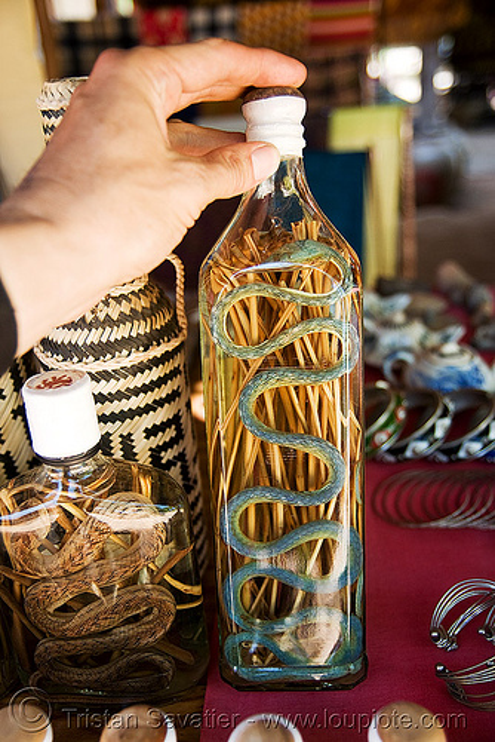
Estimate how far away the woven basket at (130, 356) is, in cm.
34.7
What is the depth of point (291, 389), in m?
0.317
